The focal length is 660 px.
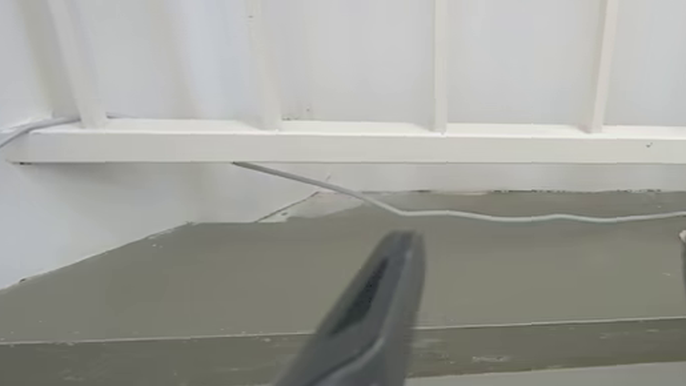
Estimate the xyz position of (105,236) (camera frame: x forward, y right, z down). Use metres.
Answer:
(0.920, -0.287, 0.055)

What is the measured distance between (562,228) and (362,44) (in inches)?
15.40

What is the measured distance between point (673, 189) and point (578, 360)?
0.412 metres

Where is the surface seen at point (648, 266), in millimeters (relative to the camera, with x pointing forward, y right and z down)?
(802, 398, 98)

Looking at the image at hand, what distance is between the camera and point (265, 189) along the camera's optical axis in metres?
0.983

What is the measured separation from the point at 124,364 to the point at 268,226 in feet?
0.865

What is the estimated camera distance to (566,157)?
0.758 metres

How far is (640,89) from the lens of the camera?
0.967 m

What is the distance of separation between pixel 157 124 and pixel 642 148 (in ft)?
1.849

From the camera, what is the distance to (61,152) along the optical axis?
0.806 meters

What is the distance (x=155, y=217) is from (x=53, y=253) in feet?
0.405

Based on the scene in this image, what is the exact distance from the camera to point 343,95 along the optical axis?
101.4 centimetres

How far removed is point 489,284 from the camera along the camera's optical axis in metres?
0.797

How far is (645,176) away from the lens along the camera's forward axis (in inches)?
38.65

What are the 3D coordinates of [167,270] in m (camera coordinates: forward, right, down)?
(0.880, -0.207, 0.096)

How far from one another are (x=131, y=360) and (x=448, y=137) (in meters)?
0.420

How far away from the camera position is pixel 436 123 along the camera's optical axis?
0.767 meters

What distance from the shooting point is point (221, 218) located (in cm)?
99.0
